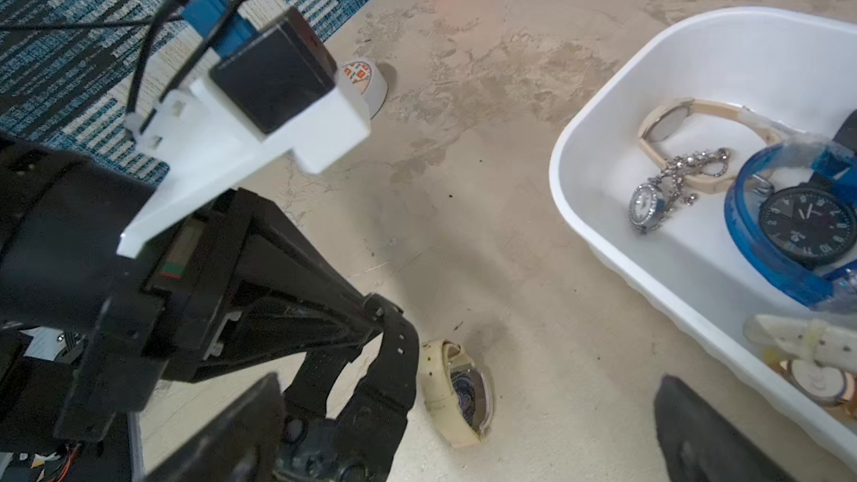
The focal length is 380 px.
How far from the tips of my gripper is the white storage box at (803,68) in cm?
25.1 centimeters

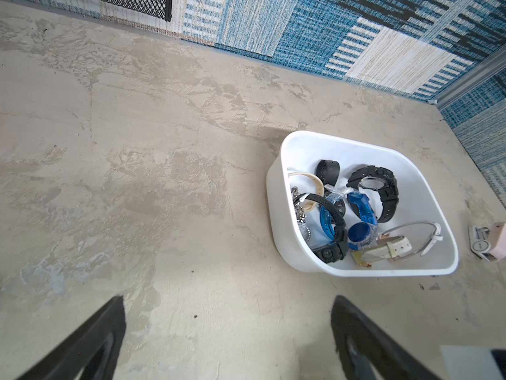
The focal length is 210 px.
How far from the tips of my gripper is the chunky black watch at (375,178) in cm?
31.9 centimeters

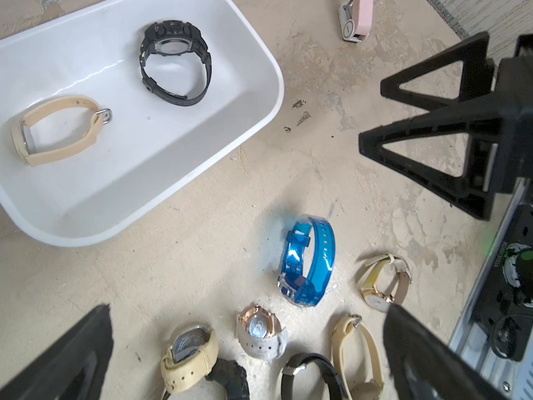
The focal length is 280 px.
How far from the tips of my gripper is the beige-strapped watch at (365,396) in cm?
24.2 centimeters

